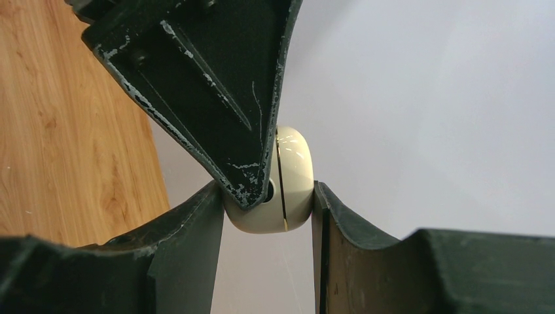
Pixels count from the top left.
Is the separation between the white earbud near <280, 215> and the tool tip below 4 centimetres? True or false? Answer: true
